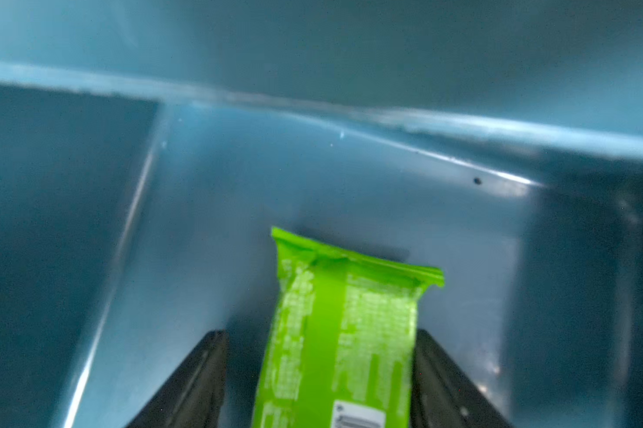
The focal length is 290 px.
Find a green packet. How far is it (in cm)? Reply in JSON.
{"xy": [333, 388], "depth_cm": 7.8}
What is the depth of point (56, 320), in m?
0.086
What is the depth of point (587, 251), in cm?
10.6
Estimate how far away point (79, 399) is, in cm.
9.5
